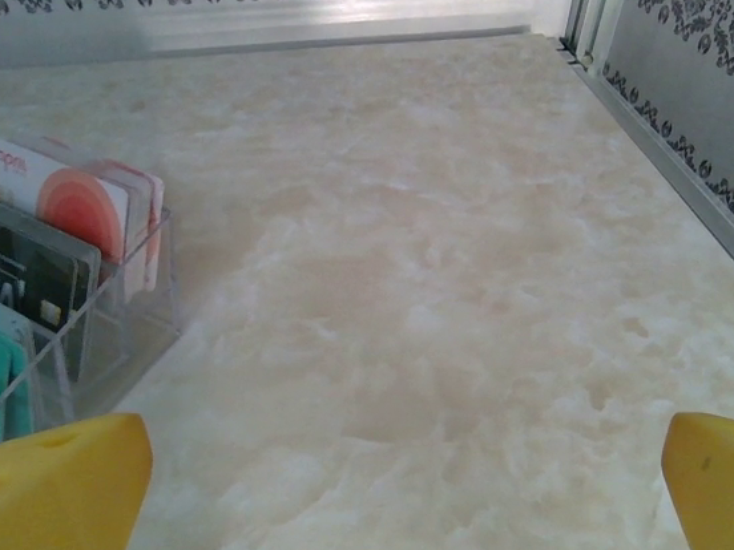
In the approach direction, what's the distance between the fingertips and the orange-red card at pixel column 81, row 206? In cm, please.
13.8
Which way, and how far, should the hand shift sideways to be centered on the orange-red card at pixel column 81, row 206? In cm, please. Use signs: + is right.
-13.8
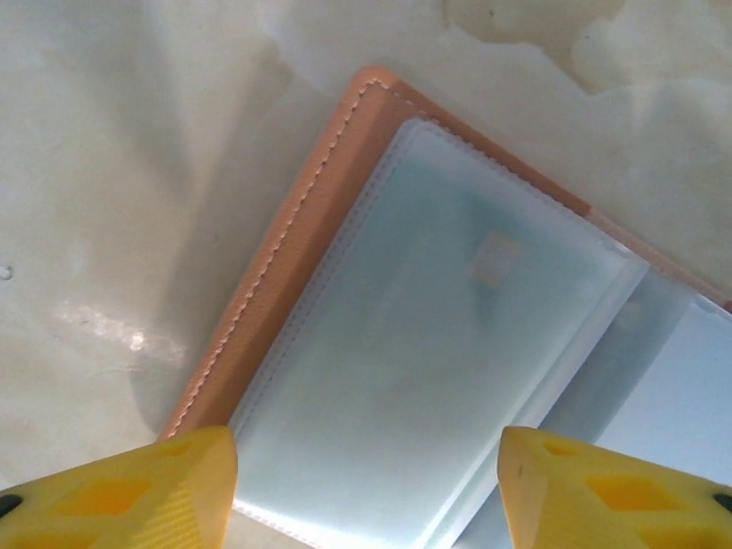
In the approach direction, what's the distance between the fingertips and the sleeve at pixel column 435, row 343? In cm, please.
1.4
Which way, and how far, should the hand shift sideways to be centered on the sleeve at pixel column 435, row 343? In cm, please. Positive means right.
1.5
